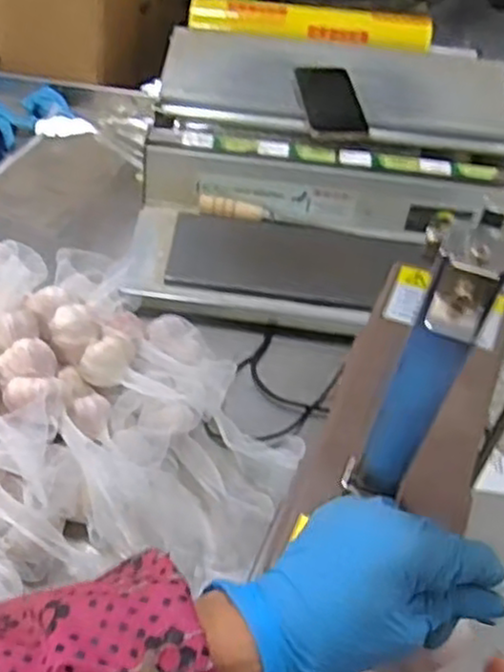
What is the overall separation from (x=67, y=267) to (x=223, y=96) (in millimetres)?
370

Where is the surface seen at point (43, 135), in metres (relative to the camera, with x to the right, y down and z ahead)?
(-0.338, -0.320, 1.169)

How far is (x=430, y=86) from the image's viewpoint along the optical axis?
108.0 cm

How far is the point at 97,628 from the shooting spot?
31.3 cm

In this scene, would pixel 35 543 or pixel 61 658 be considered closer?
pixel 61 658

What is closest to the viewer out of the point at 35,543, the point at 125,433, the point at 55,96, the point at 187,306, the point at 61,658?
the point at 61,658

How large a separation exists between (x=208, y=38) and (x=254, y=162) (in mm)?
275

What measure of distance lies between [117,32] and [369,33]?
39.7 centimetres

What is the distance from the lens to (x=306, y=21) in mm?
1200

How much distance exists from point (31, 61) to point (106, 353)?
0.75 m

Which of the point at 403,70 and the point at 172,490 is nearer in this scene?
the point at 172,490

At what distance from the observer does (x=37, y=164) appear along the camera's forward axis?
1.13m

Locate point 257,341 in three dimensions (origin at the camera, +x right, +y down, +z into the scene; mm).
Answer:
(5, 9, 922)

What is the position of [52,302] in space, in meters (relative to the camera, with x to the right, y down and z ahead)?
(-0.209, -0.035, 0.737)

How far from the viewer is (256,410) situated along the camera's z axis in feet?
2.76

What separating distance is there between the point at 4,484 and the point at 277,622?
0.42 metres

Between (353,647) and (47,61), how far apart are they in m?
1.16

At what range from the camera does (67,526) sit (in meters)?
0.67

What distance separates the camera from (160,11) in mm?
1275

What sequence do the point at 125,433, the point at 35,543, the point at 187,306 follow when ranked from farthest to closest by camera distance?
the point at 187,306 → the point at 125,433 → the point at 35,543

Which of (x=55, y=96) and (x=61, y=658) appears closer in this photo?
(x=61, y=658)

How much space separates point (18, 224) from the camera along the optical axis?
103.6 cm

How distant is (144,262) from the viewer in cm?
93.2
